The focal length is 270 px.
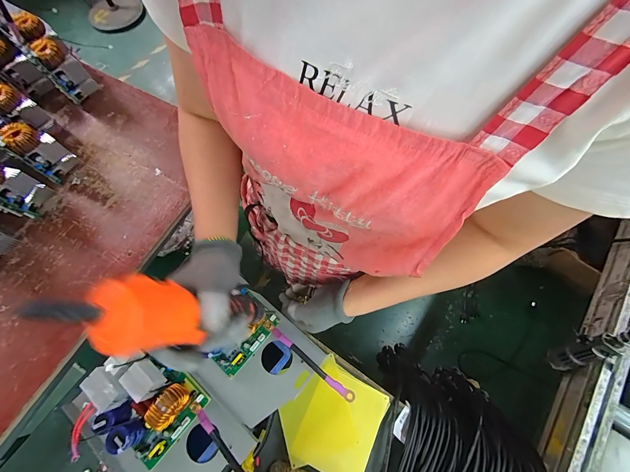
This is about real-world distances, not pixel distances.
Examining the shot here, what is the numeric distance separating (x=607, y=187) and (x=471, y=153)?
10.3 cm

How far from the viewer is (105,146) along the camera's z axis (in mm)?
665

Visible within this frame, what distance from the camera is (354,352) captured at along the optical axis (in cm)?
123.2

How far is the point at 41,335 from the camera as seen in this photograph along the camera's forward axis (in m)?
0.505

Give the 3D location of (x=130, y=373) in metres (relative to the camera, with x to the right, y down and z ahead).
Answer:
(-0.267, 0.201, 0.397)

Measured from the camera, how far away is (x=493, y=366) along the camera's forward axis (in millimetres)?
1144

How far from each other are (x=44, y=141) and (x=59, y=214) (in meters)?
0.154

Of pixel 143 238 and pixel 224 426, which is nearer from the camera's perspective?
pixel 224 426

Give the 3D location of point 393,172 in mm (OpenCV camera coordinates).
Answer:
(55, -45, 192)

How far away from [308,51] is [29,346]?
0.688 m

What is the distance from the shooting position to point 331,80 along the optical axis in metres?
0.181

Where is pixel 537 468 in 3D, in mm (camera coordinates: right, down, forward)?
(419, 437, 511)

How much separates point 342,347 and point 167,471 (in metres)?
0.923

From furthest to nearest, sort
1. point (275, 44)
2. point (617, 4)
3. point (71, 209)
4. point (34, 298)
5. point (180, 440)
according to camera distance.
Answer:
point (71, 209) → point (34, 298) → point (180, 440) → point (275, 44) → point (617, 4)

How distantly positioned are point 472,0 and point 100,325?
0.263 m

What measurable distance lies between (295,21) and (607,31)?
152mm

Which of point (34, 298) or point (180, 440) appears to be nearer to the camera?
point (180, 440)

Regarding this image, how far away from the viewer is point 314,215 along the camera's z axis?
0.888 feet

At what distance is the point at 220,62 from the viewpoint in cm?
20.1

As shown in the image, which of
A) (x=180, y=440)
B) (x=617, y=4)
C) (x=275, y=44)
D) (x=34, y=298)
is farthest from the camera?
(x=34, y=298)

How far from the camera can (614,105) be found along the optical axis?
5.10 inches

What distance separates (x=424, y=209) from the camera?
0.665ft

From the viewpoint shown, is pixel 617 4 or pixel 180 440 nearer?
pixel 617 4
